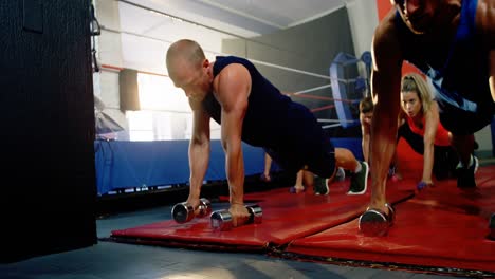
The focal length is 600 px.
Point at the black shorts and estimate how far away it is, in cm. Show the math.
Pixel: (304, 145)
Edge pixels: (289, 115), (323, 177)
Size in pixels = √((323 − 289)² + (177 − 115)²) = 71 px
True size ≈ 32.2 cm
Depth = focal length × true size / size in pixels = 600 × 32.2 / 71 = 272.1 cm
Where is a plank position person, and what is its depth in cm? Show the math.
Pixel: (251, 124)
Edge pixels: (166, 64), (365, 187)
Size in pixels = √((365 − 166)² + (187 − 64)²) = 234 px
True size ≈ 99.5 cm
Depth = focal length × true size / size in pixels = 600 × 99.5 / 234 = 255.1 cm
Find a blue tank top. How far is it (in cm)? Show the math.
Pixel: (258, 107)
Edge pixels: (216, 57), (281, 140)
Size in pixels = √((281 − 216)² + (140 − 57)²) = 105 px
True size ≈ 45.5 cm
Depth = focal length × true size / size in pixels = 600 × 45.5 / 105 = 260.0 cm
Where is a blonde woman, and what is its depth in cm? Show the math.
Pixel: (425, 130)
Edge pixels: (407, 74), (441, 179)
Size in pixels = √((441 − 407)² + (179 − 74)²) = 110 px
True size ≈ 62.3 cm
Depth = focal length × true size / size in pixels = 600 × 62.3 / 110 = 339.8 cm
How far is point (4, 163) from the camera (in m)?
2.051
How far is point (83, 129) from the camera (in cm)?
225.1
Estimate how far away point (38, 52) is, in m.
2.139
